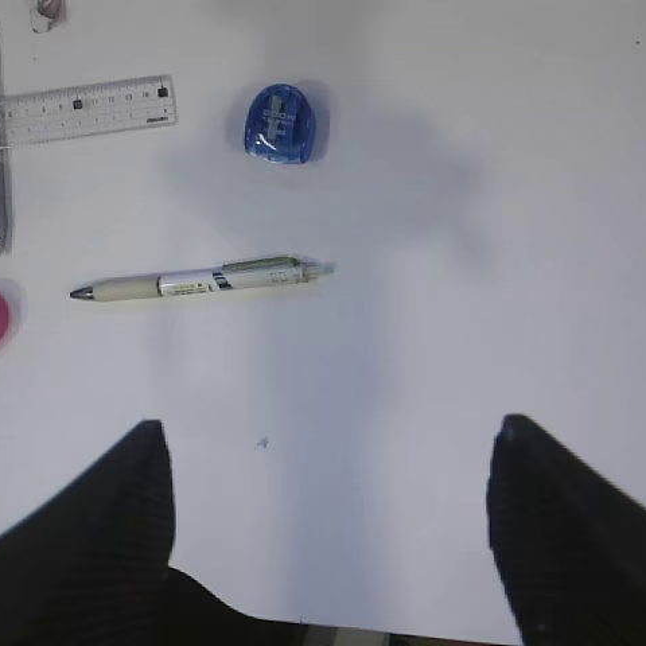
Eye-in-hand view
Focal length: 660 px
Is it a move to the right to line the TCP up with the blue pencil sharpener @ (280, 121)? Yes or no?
No
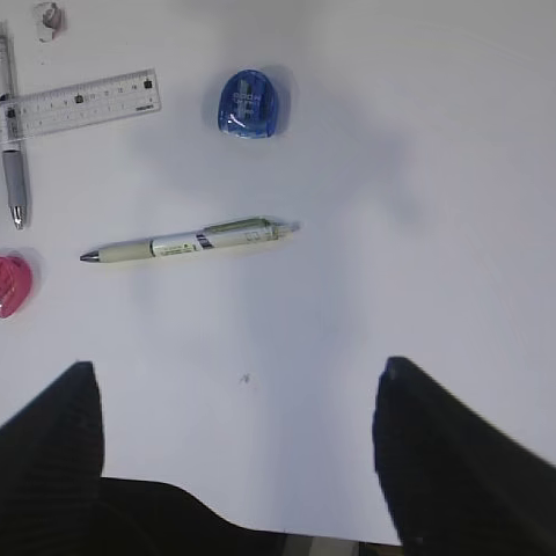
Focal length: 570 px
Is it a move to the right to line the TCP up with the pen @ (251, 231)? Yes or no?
Yes
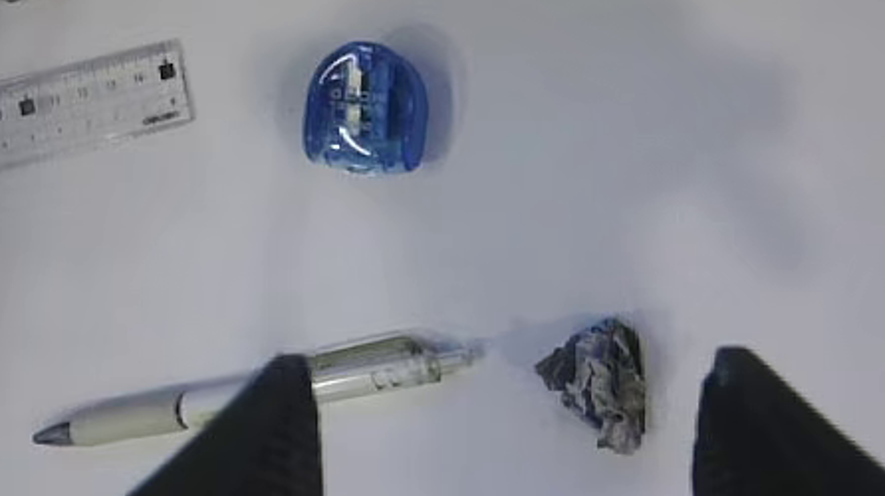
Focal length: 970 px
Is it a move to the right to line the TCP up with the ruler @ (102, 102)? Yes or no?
No
